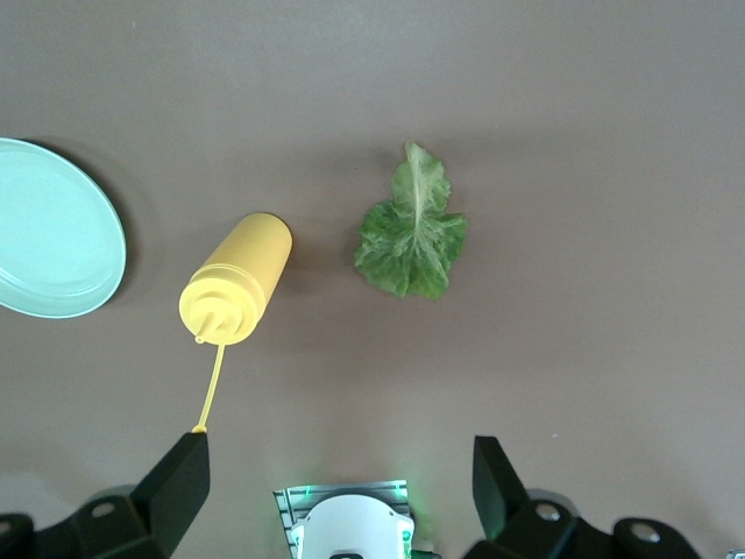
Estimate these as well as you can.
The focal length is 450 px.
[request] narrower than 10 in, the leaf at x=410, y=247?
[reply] Yes
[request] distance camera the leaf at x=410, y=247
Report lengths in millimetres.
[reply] Roughly 486 mm.
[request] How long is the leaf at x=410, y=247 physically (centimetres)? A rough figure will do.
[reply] Around 15 cm, longest side.
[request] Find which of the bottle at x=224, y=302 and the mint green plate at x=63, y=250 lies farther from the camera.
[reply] The mint green plate is further.
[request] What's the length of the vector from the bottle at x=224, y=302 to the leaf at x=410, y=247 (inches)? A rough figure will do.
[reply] It's about 9 in.
